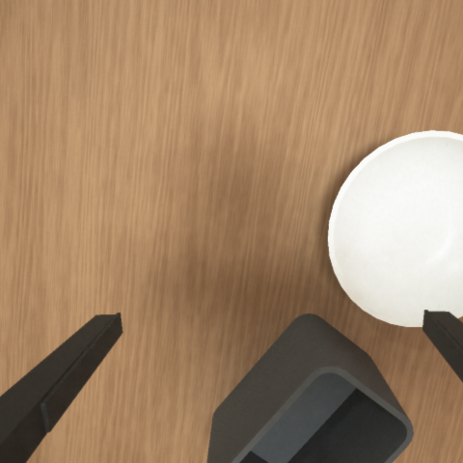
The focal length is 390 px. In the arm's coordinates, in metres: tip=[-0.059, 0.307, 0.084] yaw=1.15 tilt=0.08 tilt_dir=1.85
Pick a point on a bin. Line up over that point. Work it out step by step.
Bin: at (319, 411)
Going straight down, the gripper lands at: (256, 225)
Gap right in the picture ≈ 0.044 m
Gap up in the picture ≈ -0.138 m
Picture right, in the arm's axes = (cos(yaw), sin(yaw)) = (cos(1.15), sin(1.15)) = (0.408, 0.913)
Picture up, in the arm's axes = (-sin(yaw), cos(yaw)) = (-0.913, 0.408)
Move = gap right · picture right + gap up · picture up = 0.044 · (0.408, 0.913) + (-0.138) · (-0.913, 0.408) = (0.144, -0.016) m
New position = tip + move = (-0.059, 0.307) + (0.144, -0.016) = (0.085, 0.291) m
Distance to move = √(0.144² + (-0.016)²) = 0.145 m
Lined up before moving (within 0.02 m)? 0.145 ≥ 0.02, so no
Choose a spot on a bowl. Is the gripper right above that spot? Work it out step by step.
Bowl: at (425, 228)
Going straight down, the gripper lands at: (256, 225)
Gap right in the picture ≈ 0.113 m
Gap up in the picture ≈ -0.003 m
Picture right, in the arm's axes = (cos(yaw), sin(yaw)) = (cos(1.15), sin(1.15)) = (0.408, 0.913)
Picture up, in the arm's axes = (-sin(yaw), cos(yaw)) = (-0.913, 0.408)
Move = gap right · picture right + gap up · picture up = 0.113 · (0.408, 0.913) + (-0.003) · (-0.913, 0.408) = (0.049, 0.102) m
New position = tip + move = (-0.059, 0.307) + (0.049, 0.102) = (-0.010, 0.409) m
Distance to move = √(0.049² + 0.102²) = 0.113 m
Lined up (within 0.02 m)? 0.113 ≥ 0.02, so no
